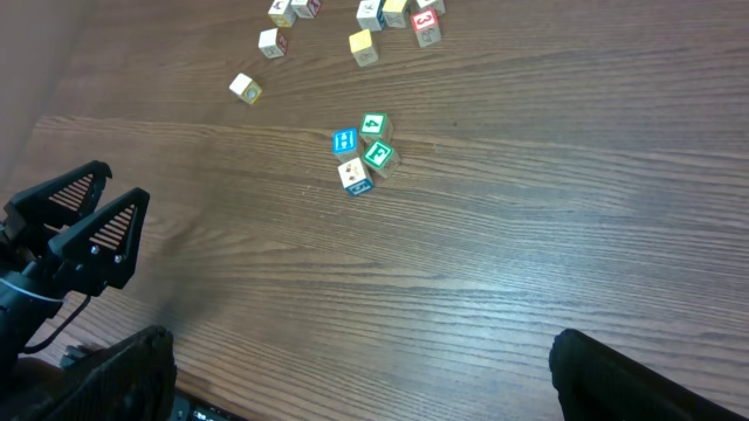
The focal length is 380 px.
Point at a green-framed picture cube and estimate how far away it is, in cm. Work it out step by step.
Location: (376, 130)
Edges: (360, 128), (392, 126)
Size in pixels = sqrt((392 - 360)^2 + (128 - 126)^2) = 32 px
Physical size ≈ 3.8 cm
Depth = focal length * physical size / size in pixels = 380 * 3.8 / 32 = 45.1 cm
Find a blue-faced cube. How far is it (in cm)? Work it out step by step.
Location: (352, 170)
Edges: (348, 161), (362, 193)
Size in pixels = sqrt((362 - 348)^2 + (193 - 161)^2) = 35 px
Physical size ≈ 4.2 cm
Depth = focal length * physical size / size in pixels = 380 * 4.2 / 35 = 45.6 cm
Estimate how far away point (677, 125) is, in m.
0.37
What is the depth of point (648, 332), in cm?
32.5
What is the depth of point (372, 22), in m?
0.53
